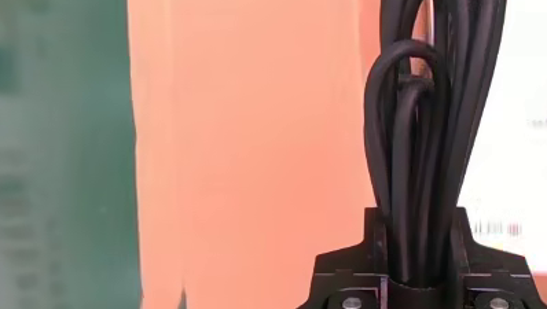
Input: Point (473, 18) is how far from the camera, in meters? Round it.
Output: Estimated at 0.14 m.
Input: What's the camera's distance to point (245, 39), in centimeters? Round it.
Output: 38 cm, roughly.
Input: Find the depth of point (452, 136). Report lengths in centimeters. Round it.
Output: It's about 14 cm away.
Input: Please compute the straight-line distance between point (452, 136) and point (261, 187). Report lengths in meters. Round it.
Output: ~0.24 m
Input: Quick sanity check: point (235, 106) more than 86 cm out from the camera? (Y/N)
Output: N
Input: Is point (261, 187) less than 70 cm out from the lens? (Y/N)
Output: Y
